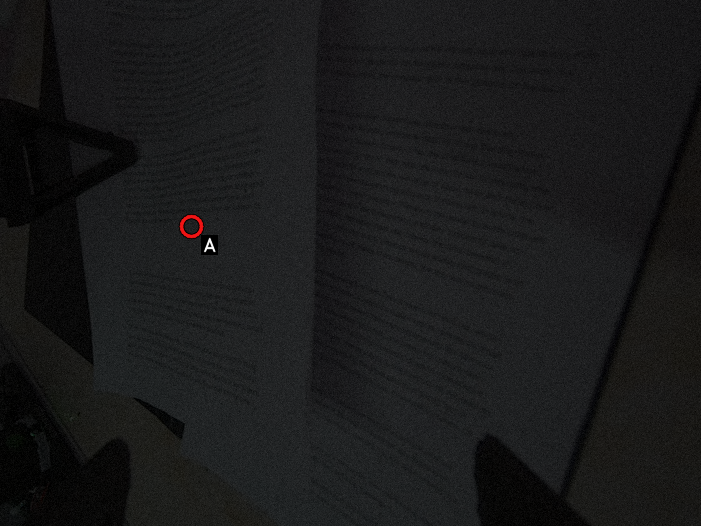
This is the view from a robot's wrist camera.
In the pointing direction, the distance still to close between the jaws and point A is 0.172 metres.
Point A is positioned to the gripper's left.
